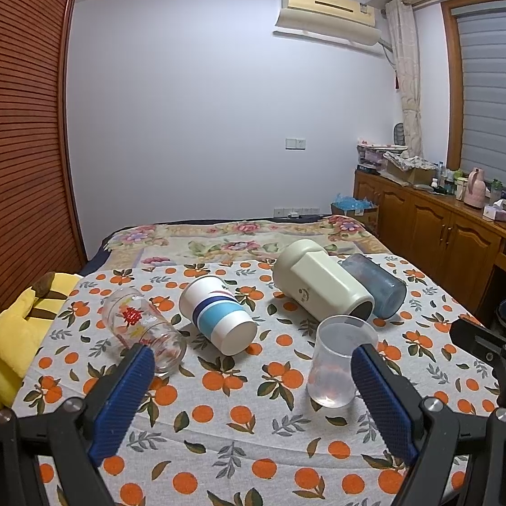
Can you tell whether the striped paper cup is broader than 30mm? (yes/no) yes
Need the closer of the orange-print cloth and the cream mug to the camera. the orange-print cloth
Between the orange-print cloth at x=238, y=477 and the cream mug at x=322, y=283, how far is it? 241mm
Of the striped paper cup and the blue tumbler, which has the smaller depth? the striped paper cup
